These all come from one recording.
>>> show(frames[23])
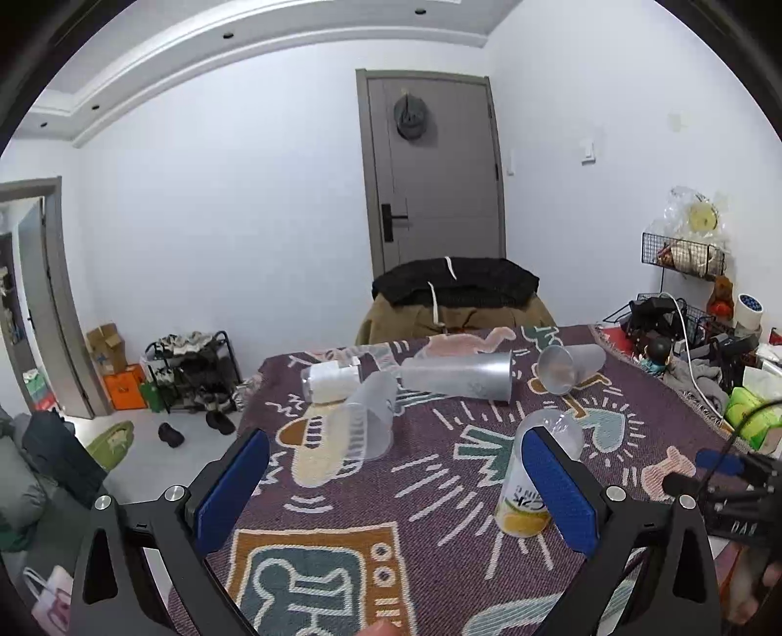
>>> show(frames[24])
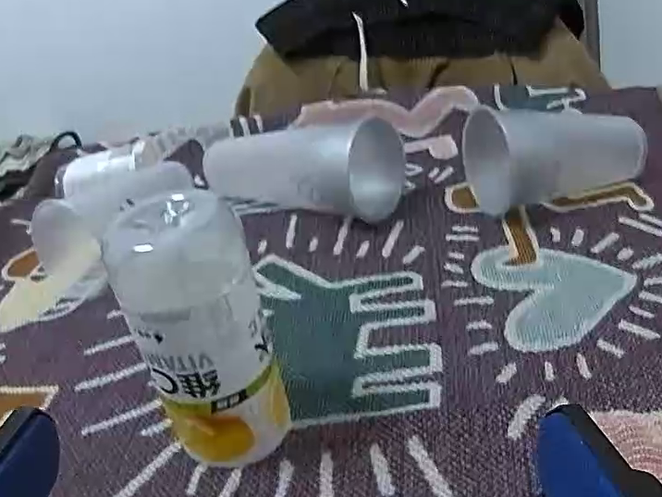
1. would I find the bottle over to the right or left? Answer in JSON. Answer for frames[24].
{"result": "left"}
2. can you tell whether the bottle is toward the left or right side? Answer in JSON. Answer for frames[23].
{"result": "right"}
